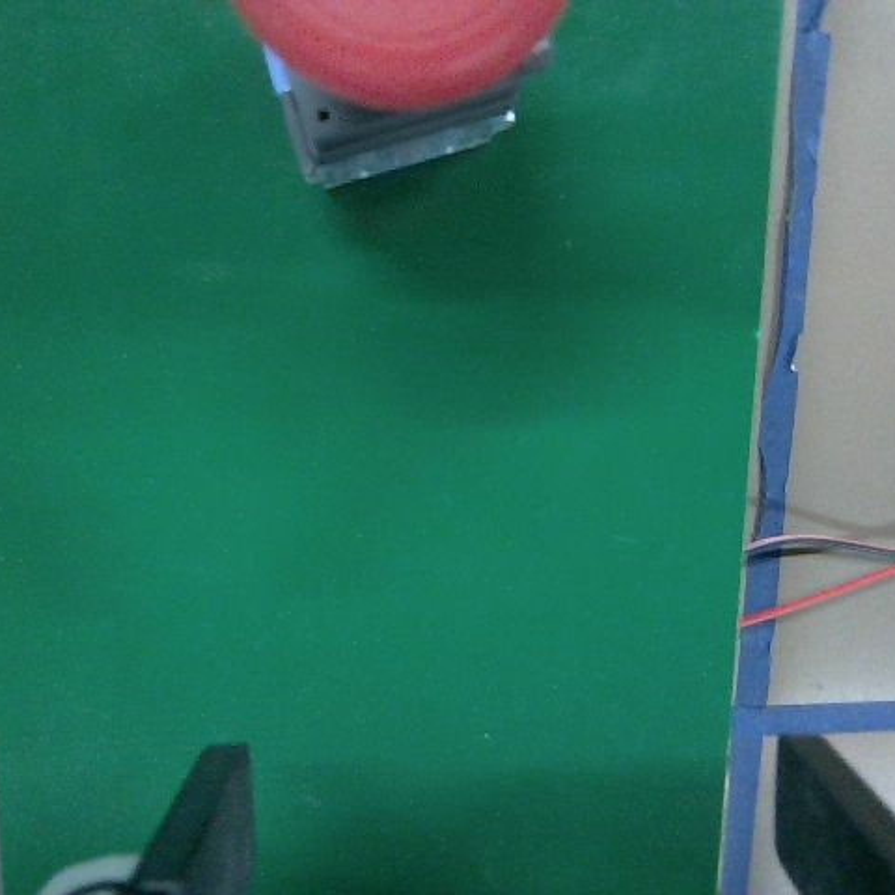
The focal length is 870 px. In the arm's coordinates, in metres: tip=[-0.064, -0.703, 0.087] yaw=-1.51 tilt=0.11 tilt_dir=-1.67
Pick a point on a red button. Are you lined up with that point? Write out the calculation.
Red button: at (385, 55)
Going straight down, the gripper lands at: (492, 720)
Error right in the picture ≈ -0.020 m
Error up in the picture ≈ 0.109 m
Picture right, in the arm's axes = (cos(yaw), sin(yaw)) = (cos(-1.51), sin(-1.51)) = (0.061, -0.998)
Picture up, in the arm's axes = (-sin(yaw), cos(yaw)) = (0.998, 0.061)
Move = error right × picture right + error up × picture up = -0.020 × (0.061, -0.998) + 0.109 × (0.998, 0.061) = (0.108, 0.027) m
Target = tip + move = (-0.064, -0.703) + (0.108, 0.027) = (0.044, -0.676) m
Length of the move = √(0.108² + 0.027²) = 0.111 m
Lined up (within 0.02 m)? 0.111 ≥ 0.02, so no
